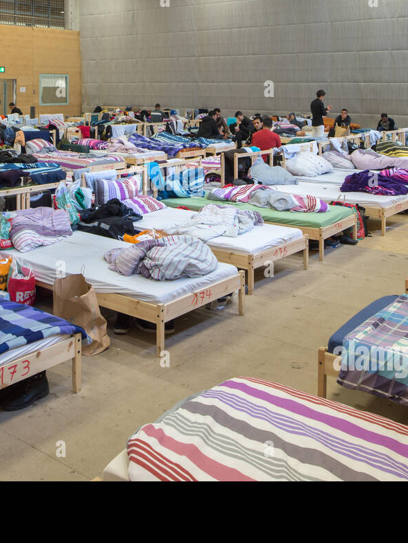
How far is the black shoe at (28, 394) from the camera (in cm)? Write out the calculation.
Edges: (0, 405), (48, 383)
Actual span parallel to the image plane ≈ 27.7 cm
Span in the image = √((48 - 0)² + (405 - 383)²) = 53 px
Focal length ≈ 630 px
Depth = focal length · actual span / span in the image = 630 · 27.7 / 53 = 329.3 cm
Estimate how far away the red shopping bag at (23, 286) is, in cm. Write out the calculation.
Edges: (20, 264), (20, 303)
Actual span parallel to the image plane ≈ 27.0 cm
Span in the image = 303 - 264 = 39 px
Depth = focal length · actual span / span in the image = 630 · 27.0 / 39 = 436.2 cm
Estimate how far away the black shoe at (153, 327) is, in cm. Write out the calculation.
Edges: (136, 326), (175, 327)
Actual span parallel to the image plane ≈ 26.3 cm
Span in the image = √((175 - 136)² + (327 - 326)²) = 39 px
Depth = focal length · actual span / span in the image = 630 · 26.3 / 39 = 424.8 cm
